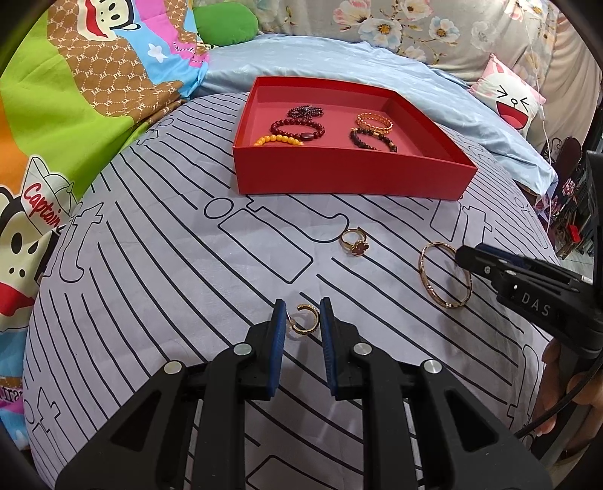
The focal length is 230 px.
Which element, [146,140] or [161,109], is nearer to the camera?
[146,140]

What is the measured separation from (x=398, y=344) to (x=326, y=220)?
11.1cm

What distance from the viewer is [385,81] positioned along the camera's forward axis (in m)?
0.413

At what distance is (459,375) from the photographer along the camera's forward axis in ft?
0.390

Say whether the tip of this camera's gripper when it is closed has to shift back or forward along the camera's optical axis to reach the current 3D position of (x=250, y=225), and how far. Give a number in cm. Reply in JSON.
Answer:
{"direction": "forward", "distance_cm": 4.8}

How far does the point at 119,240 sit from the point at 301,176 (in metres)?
0.169

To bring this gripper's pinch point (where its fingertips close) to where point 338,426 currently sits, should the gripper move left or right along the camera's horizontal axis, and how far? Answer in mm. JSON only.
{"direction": "right", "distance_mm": 22}

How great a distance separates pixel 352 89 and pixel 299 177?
10.24 inches

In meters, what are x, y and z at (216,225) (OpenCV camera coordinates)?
(-0.068, -0.015, 0.176)

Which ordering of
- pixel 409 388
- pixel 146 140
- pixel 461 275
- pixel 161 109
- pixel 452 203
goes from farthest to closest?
pixel 161 109 > pixel 146 140 > pixel 452 203 > pixel 461 275 > pixel 409 388

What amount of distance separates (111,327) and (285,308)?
0.427ft

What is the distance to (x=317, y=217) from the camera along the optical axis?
18.9 centimetres

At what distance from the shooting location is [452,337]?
136 millimetres

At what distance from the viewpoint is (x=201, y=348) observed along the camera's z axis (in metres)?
0.123

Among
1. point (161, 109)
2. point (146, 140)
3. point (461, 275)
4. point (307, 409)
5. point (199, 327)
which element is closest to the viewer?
point (307, 409)

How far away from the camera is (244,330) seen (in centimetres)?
13.3

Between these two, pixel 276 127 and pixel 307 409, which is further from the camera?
pixel 276 127

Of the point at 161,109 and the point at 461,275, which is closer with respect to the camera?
the point at 461,275

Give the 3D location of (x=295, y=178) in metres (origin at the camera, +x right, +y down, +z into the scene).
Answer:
(-0.005, -0.055, 0.186)

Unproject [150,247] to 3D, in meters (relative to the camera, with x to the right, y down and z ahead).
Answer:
(-0.120, 0.002, 0.157)

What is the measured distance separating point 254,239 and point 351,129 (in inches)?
8.42

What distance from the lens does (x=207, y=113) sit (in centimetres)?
30.4

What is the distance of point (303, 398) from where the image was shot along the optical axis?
0.367ft

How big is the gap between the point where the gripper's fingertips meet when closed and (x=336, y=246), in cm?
6.1

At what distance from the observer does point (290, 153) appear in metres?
0.164

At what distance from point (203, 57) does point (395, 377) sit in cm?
68.8

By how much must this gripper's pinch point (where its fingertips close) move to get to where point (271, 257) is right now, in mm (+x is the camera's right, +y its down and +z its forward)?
(-21, -26, 34)
